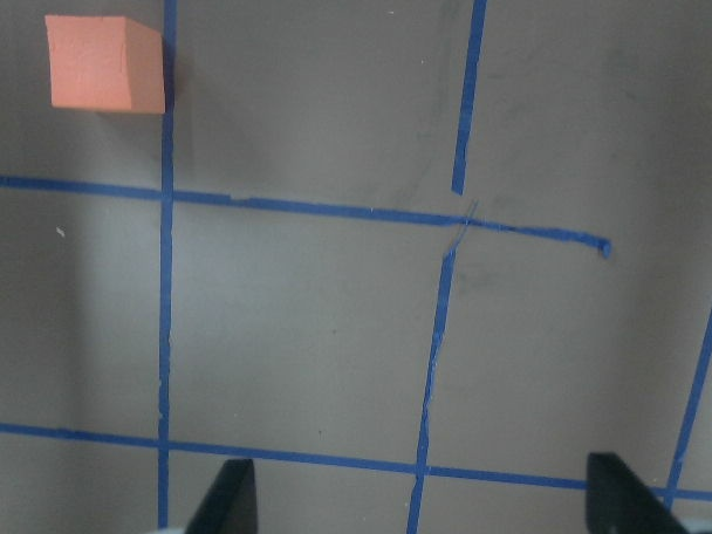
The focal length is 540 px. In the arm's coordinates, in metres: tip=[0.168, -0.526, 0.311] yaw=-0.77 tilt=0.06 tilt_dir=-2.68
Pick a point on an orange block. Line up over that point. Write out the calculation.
Orange block: at (105, 57)
Where the gripper would land: (400, 282)
Offset right in the picture ≈ -0.207 m
Offset up in the picture ≈ 0.176 m
Picture right, in the arm's axes = (cos(yaw), sin(yaw)) = (cos(-0.77), sin(-0.77)) = (0.718, -0.696)
Picture up, in the arm's axes = (-sin(yaw), cos(yaw)) = (0.696, 0.718)
Move = offset right * picture right + offset up * picture up = -0.207 * (0.718, -0.696) + 0.176 * (0.696, 0.718) = (-0.026, 0.270) m
New position = tip + move = (0.168, -0.526) + (-0.026, 0.270) = (0.142, -0.256) m
Length of the move = sqrt((-0.026)^2 + 0.270^2) = 0.271 m
Lined up before the move (within 0.02 m)? 0.271 >= 0.02, so no
